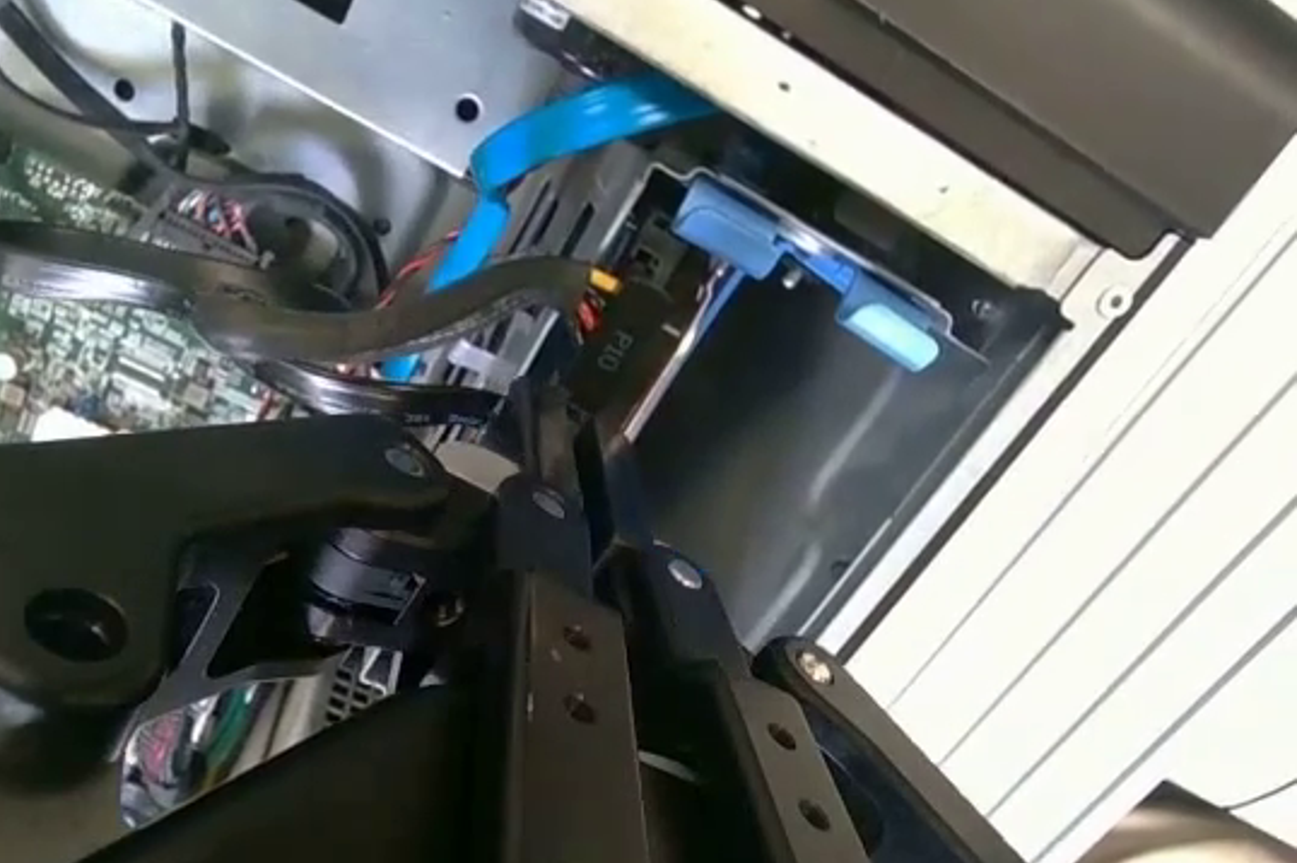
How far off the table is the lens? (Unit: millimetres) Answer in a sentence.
The lens's height over the table is 302 mm.

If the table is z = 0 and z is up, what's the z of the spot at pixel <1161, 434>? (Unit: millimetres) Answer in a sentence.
Relative to the table, the height of the spot at pixel <1161, 434> is 0 mm.

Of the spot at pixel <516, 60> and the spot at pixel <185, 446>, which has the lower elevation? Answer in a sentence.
Of the spot at pixel <516, 60> and the spot at pixel <185, 446>, the spot at pixel <516, 60> is lower.

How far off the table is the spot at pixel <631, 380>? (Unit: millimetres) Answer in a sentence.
Relative to the table, the height of the spot at pixel <631, 380> is 149 mm.

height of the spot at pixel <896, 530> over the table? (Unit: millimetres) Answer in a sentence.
Measured up from the table, the spot at pixel <896, 530> is at 158 mm.

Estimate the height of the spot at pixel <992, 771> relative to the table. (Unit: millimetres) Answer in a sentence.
Measured up from the table, the spot at pixel <992, 771> is at 0 mm.

